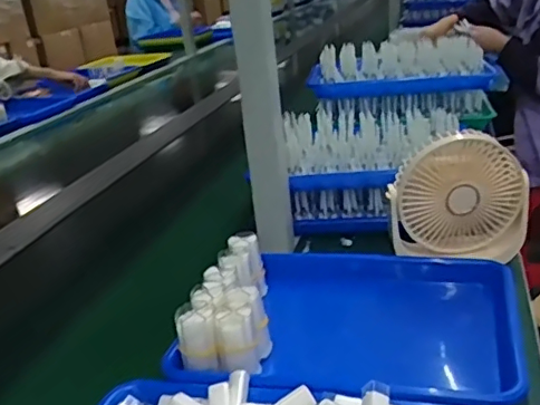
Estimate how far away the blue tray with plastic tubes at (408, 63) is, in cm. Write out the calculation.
Opposite edges: (308, 79), (501, 69)
True size ≈ 34.6 cm
Size in the image = √((501 - 308)² + (79 - 69)²) = 193 px
Focal length ≈ 620 px
Depth = focal length · true size / size in the image = 620 · 34.6 / 193 = 111.2 cm
